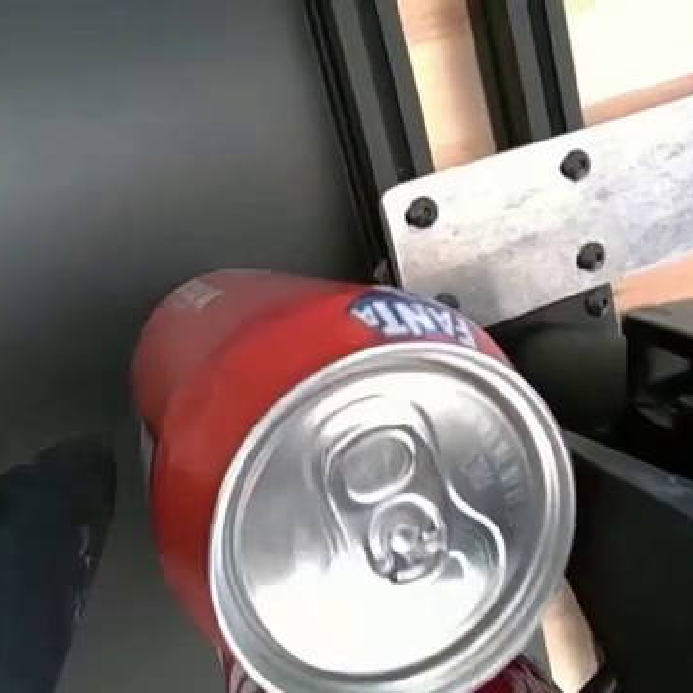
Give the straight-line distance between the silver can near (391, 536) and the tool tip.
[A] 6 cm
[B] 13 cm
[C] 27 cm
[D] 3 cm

D

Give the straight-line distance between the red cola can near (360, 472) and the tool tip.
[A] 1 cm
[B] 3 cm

B

